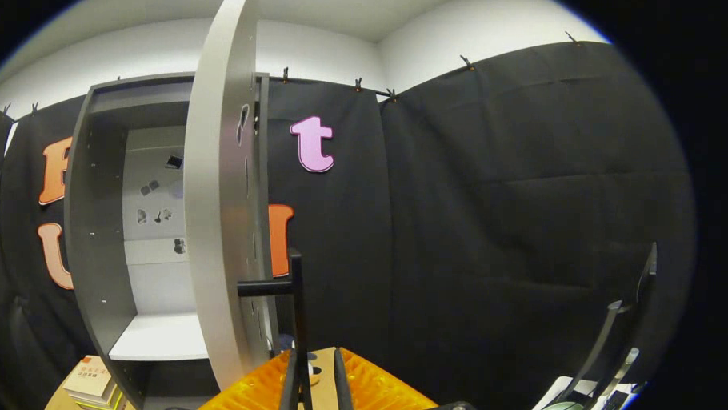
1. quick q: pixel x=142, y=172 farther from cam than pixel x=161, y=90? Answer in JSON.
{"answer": true}
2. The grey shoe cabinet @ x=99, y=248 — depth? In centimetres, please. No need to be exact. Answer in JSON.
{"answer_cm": 31}
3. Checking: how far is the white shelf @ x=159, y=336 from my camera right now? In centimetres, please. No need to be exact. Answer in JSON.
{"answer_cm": 34}
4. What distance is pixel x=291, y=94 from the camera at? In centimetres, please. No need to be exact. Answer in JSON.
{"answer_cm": 101}
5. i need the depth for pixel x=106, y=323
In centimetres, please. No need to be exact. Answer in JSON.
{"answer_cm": 26}
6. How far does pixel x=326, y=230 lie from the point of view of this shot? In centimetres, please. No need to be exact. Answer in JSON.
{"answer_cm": 101}
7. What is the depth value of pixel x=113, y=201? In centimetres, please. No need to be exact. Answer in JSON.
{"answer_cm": 41}
